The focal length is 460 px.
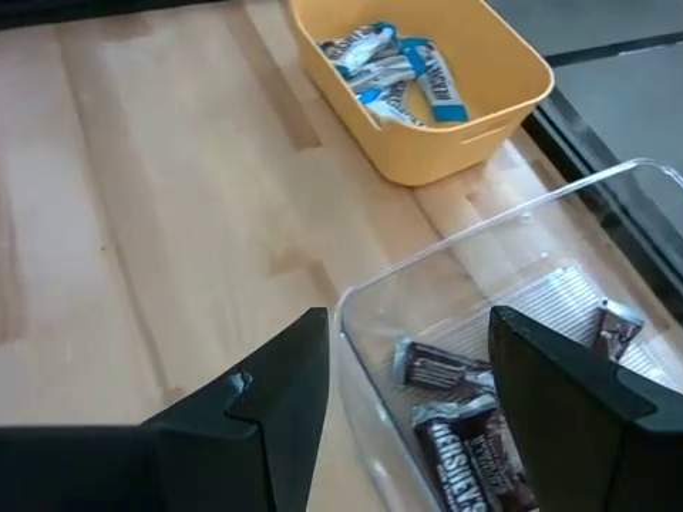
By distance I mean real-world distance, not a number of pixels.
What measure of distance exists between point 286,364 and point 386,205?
0.287 metres

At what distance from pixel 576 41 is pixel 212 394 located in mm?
2283

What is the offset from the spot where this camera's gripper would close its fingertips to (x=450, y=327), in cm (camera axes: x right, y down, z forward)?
(5.4, 3.1, 20.1)

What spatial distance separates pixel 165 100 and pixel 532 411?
1.248 ft

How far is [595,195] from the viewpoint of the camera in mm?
371

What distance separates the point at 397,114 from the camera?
0.362 meters

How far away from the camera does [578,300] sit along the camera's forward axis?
32.9 cm

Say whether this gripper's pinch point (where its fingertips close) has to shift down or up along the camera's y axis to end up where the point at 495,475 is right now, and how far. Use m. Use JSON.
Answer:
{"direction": "down", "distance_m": 0.103}

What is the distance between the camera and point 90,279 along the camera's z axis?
0.302 meters

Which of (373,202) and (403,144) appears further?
(373,202)

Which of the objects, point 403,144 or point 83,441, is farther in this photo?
point 403,144

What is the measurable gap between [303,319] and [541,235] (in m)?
0.307

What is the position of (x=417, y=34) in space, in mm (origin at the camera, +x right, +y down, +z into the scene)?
(72, -208, 429)

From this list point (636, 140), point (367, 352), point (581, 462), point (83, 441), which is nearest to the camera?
point (83, 441)

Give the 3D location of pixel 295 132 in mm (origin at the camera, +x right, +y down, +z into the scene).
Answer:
(-37, -100, 380)

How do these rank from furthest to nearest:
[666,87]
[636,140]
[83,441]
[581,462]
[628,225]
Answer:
[666,87], [636,140], [628,225], [581,462], [83,441]

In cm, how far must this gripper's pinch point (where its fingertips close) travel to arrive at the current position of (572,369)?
4.1

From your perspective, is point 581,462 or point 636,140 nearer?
point 581,462

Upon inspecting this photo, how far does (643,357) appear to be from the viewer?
312mm

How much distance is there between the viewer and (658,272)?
1.109 feet

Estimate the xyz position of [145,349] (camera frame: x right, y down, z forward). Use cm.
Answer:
(-11.5, 5.5, 28.5)

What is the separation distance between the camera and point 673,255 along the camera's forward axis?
337mm

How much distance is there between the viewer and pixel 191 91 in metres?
0.390

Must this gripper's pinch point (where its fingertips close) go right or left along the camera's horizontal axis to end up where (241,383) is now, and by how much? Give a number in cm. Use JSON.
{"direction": "left", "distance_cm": 3.4}

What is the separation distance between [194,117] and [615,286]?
0.354 meters

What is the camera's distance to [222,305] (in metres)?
0.303

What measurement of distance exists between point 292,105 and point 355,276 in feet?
0.546
